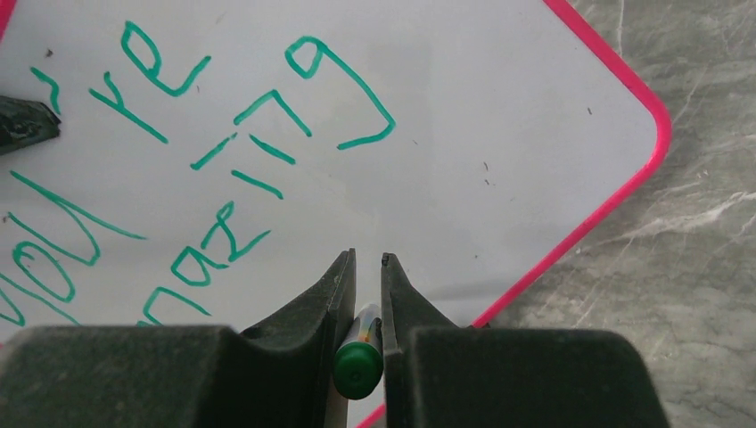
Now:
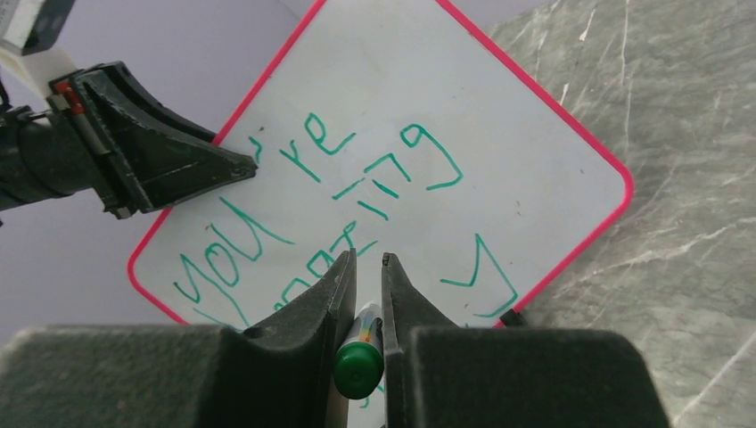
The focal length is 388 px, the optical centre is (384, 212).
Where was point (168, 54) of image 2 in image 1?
out of view
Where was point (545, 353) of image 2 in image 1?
on the gripper
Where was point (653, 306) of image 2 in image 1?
[665, 303]
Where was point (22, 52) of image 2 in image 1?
out of view
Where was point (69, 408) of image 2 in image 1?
on the gripper
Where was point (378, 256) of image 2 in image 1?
[264, 252]
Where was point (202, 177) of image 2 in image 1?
out of view
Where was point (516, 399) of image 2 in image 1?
on the gripper
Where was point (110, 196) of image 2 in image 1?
moved
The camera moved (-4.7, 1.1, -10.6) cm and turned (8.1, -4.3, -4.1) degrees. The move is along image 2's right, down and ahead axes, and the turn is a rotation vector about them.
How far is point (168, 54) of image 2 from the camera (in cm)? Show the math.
Match in image 1: out of view, so can't triangulate
Depth ≈ 67.1 cm
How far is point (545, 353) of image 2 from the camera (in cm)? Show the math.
Match in image 1: it moves with the camera, so can't triangulate
Depth ≈ 3.2 cm
